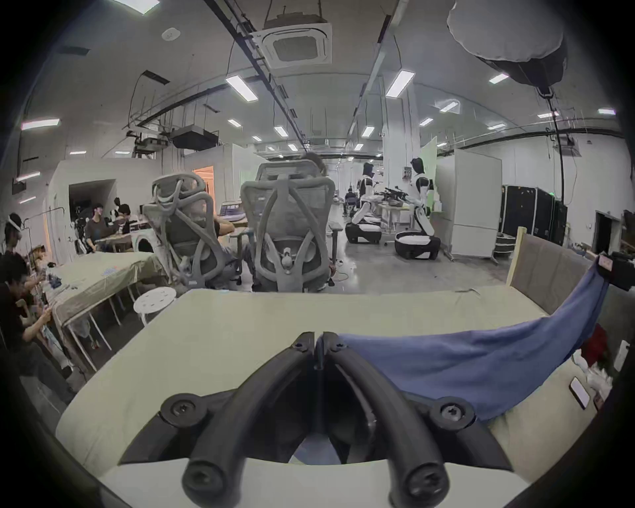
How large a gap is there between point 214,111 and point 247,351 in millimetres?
8202

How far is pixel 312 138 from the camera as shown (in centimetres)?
723.9

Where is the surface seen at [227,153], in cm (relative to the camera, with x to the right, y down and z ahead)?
(-318.4, -351.3, 548.2)

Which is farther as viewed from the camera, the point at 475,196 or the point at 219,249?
the point at 475,196

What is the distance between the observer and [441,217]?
2.838 metres

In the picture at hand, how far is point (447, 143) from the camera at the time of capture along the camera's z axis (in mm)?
5275

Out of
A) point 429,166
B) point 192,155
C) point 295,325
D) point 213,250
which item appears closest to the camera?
point 295,325

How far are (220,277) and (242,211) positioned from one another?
79.8 centimetres

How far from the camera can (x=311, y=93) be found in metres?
4.936

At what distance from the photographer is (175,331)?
0.562 metres

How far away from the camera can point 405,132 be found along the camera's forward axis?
4.488 metres

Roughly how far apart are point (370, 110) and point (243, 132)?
4974mm

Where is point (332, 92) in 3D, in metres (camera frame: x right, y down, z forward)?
(0.486, -5.528, 4.854)

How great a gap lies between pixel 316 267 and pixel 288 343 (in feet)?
1.888

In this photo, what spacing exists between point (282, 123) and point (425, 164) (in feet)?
18.207

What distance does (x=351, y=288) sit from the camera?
1.861m

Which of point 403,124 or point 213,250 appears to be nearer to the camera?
point 213,250

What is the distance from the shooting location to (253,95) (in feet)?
9.927

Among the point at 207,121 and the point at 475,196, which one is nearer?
the point at 475,196

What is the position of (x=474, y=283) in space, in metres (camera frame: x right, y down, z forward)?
(1.888, 0.356, 1.752)

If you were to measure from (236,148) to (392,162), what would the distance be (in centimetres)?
526.8

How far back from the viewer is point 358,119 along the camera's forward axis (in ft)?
19.188

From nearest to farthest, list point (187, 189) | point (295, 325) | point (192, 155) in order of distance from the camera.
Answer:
point (295, 325)
point (187, 189)
point (192, 155)
